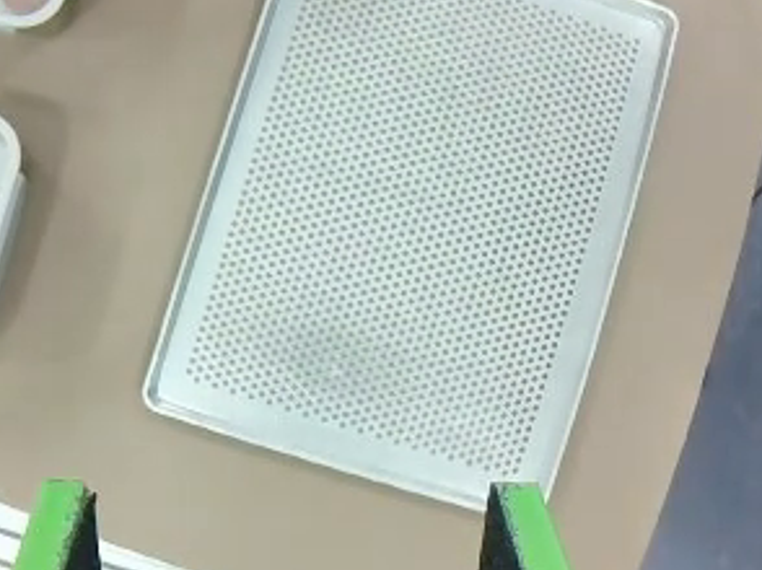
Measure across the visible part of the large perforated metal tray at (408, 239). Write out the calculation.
Real size ≈ 30.9 cm
Edges: (217, 147), (613, 270)
Size in pixels = sqrt((613 - 217)^2 + (270 - 147)^2) = 415 px
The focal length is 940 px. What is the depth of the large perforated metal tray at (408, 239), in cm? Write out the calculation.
Depth = focal length * real size / size in pixels = 940 * 30.9 / 415 = 70.0 cm
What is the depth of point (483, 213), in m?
0.683
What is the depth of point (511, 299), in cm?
67.9
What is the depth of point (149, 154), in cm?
69.1
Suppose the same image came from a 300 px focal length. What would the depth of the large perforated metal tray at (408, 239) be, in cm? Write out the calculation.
Depth = focal length * real size / size in pixels = 300 * 30.9 / 415 = 22.3 cm
